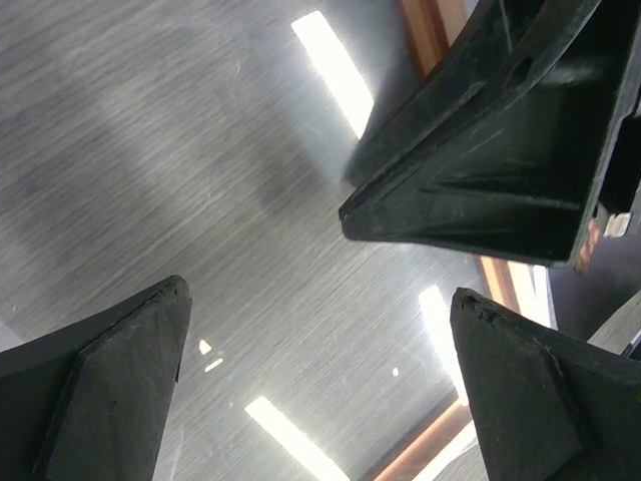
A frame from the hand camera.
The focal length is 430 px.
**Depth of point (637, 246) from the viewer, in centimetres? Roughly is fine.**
34

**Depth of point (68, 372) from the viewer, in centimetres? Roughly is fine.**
8

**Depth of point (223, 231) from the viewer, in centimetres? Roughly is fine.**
18

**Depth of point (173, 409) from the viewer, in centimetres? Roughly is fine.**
19

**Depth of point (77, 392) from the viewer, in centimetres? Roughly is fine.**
8

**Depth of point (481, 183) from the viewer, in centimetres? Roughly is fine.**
14

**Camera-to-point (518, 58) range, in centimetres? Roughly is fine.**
12

